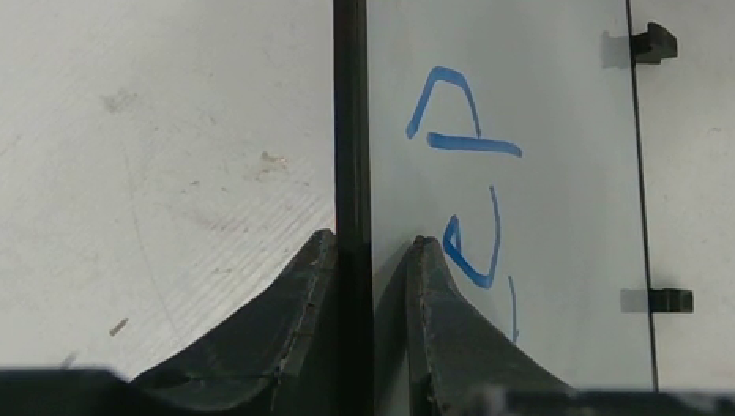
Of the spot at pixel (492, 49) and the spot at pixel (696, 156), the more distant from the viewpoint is the spot at pixel (696, 156).
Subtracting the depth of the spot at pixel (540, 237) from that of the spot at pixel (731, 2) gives 18.6 cm.
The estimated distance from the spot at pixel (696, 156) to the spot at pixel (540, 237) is 23.1 cm.
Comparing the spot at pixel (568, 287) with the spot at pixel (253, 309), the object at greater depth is the spot at pixel (568, 287).
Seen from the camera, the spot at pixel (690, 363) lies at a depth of 39.4 cm.
